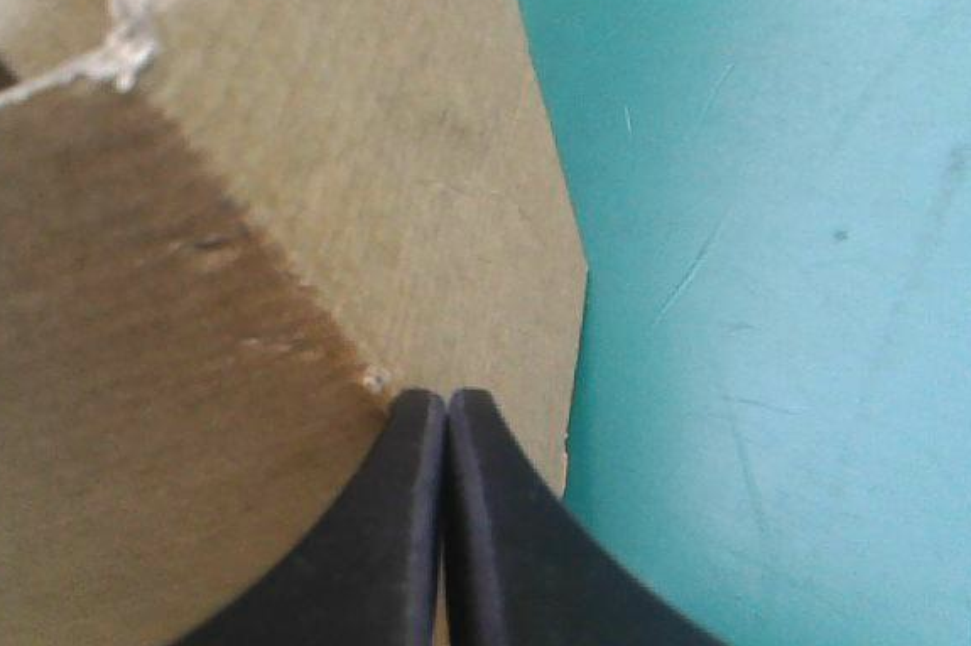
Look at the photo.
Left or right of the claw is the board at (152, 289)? left
